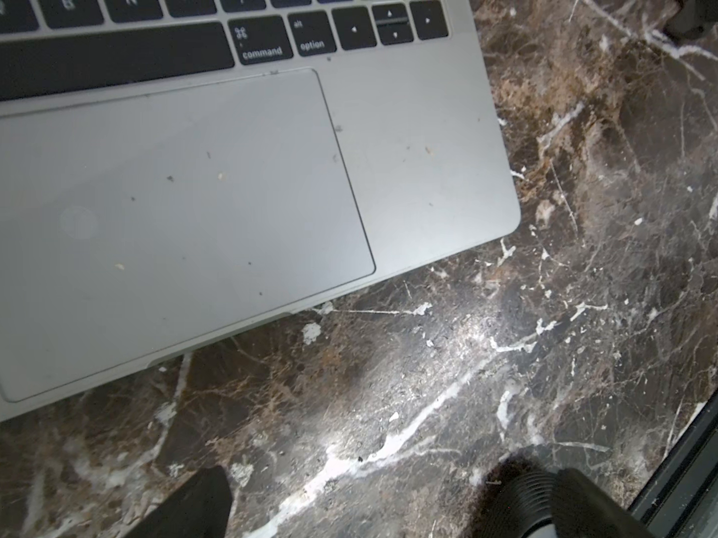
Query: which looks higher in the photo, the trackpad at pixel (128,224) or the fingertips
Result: The trackpad at pixel (128,224) is higher in the photo.
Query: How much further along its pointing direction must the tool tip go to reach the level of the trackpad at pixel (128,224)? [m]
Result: Approximately 0.06 meters.
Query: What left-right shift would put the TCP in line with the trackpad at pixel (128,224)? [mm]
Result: 94 millimeters left, roughly.
